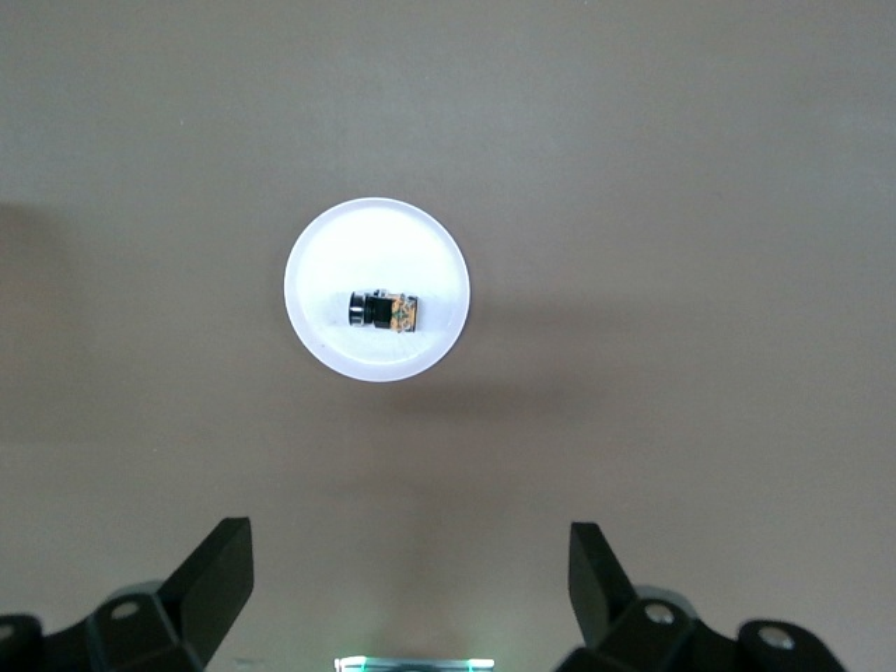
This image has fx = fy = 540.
<question>Is the white plate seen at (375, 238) located at the right of the gripper, in this picture?</question>
<answer>No.</answer>
<question>Vertically, in the gripper's view, how far is the white plate from the jaws' center line (metres)? Round it.</question>
<answer>0.11 up</answer>
<question>Tell me the along-axis distance from the gripper's tips to the white plate. Report lengths in metres. Round it. Digits only.</question>
<answer>0.40</answer>
